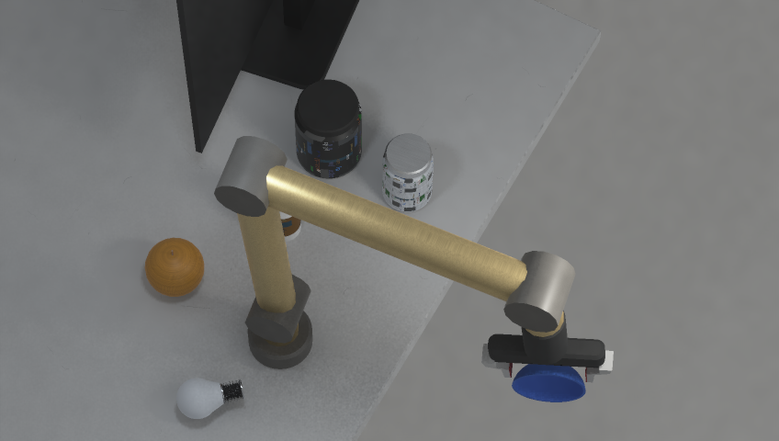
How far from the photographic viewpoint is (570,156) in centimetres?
398.2

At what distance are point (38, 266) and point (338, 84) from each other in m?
0.448

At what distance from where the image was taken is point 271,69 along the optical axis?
3.059 m

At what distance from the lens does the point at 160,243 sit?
2.877 meters

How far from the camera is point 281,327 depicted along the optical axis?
2761 mm

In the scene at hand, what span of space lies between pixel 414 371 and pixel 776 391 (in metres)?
0.596

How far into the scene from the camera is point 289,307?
2.762 m

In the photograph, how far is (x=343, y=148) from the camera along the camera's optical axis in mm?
2926

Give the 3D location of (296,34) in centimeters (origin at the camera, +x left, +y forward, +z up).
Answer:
(12.5, 308.6, 25.0)

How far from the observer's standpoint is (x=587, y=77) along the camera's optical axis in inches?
159.76

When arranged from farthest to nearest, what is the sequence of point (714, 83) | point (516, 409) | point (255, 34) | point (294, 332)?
point (714, 83)
point (516, 409)
point (255, 34)
point (294, 332)

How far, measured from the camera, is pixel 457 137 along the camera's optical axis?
302.4cm

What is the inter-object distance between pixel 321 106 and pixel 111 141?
0.303m

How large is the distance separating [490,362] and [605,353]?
0.134 metres

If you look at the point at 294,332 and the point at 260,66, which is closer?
the point at 294,332

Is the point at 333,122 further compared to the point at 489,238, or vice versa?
the point at 489,238

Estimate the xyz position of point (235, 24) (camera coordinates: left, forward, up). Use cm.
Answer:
(19.1, 284.5, 24.3)
